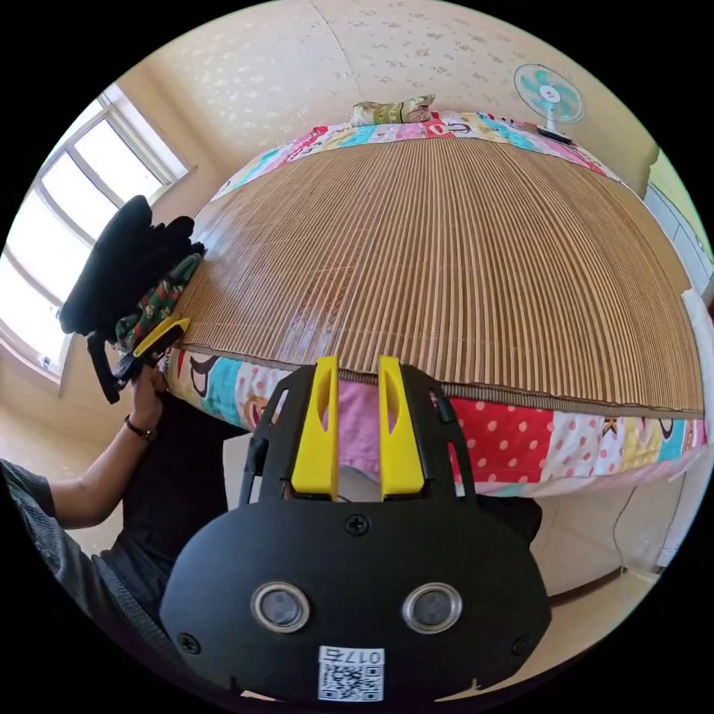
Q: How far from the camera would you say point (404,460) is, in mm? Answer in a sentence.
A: Measured from the camera, point (404,460) is 67 mm away.
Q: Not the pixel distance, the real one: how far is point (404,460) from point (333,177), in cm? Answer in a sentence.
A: Measured point to point, point (404,460) and point (333,177) are 64.5 cm apart.
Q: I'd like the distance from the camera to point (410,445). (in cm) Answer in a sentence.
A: Seen from the camera, point (410,445) lies at a depth of 7.1 cm.
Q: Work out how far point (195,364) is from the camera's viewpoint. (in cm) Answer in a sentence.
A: The range from the camera to point (195,364) is 30.6 cm.
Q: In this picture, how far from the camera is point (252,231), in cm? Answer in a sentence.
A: Point (252,231) has a depth from the camera of 41.8 cm.
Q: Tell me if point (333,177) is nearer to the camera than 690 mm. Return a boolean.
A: true
